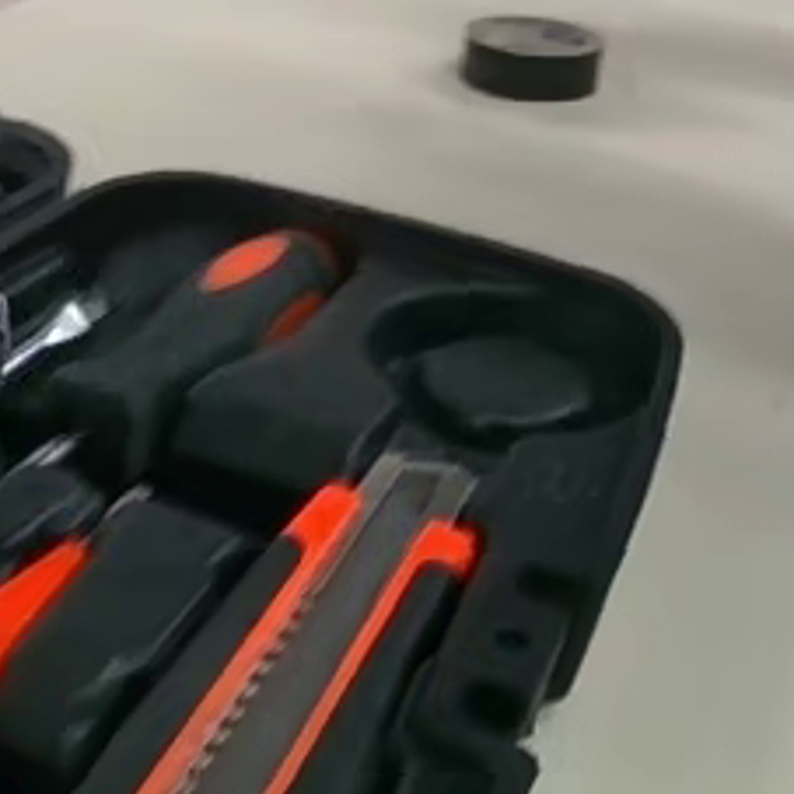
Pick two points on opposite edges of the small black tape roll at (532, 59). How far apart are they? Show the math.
Physical span ~ 4.7 cm
Edge pixels: (463, 59), (599, 59)
Span in pixels = 599 - 463 = 136 px
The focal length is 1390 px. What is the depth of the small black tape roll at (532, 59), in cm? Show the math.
Distance = focal length * physical span / span in pixels = 1390 * 4.7 / 136 = 48.0 cm
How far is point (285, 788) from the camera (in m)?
0.17
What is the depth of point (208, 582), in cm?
20.6
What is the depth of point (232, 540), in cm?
21.5
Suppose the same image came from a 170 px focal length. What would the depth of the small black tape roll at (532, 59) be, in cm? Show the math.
Distance = focal length * physical span / span in pixels = 170 * 4.7 / 136 = 5.9 cm
